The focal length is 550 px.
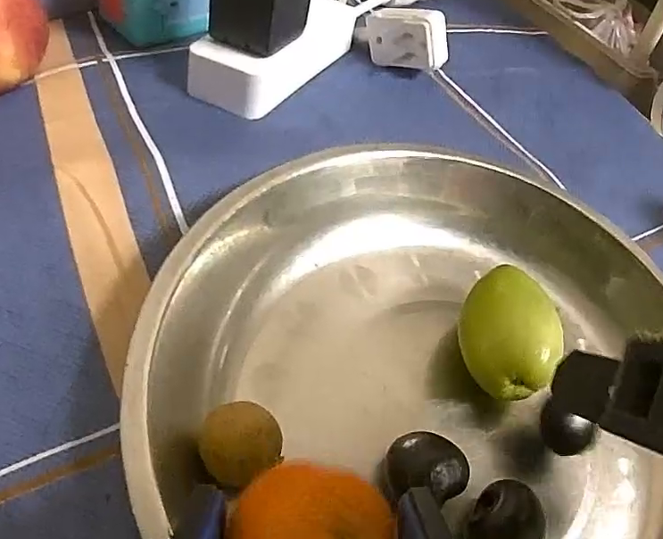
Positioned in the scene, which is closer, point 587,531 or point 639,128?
point 587,531

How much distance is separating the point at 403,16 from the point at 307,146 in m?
0.12

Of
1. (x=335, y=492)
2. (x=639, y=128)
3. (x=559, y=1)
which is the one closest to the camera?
(x=335, y=492)

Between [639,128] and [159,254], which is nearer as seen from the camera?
[159,254]

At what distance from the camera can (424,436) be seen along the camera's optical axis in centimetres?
16.8

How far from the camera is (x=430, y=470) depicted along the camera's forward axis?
0.16 m

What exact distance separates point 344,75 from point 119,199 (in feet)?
0.56

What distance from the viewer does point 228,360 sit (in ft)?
0.60

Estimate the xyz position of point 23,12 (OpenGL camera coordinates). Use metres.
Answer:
(-0.164, 0.149, -0.243)

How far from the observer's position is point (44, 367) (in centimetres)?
17.0

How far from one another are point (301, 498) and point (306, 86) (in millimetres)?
259

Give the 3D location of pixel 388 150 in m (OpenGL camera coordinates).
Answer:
(0.024, 0.051, -0.227)

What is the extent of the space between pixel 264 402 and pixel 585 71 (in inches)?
16.46

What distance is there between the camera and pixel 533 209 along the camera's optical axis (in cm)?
24.0

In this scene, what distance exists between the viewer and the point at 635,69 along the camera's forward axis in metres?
0.46

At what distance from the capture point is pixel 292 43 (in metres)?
0.28

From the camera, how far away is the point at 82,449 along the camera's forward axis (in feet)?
0.51

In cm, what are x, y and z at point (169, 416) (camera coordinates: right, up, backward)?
(-4.7, -4.1, -14.8)

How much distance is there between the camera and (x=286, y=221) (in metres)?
0.21

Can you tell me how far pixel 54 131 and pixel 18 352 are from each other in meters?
0.13

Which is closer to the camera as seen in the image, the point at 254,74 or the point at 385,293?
the point at 385,293

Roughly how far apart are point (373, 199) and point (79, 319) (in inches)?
4.98

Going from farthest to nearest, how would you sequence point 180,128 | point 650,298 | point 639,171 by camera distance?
1. point 639,171
2. point 180,128
3. point 650,298
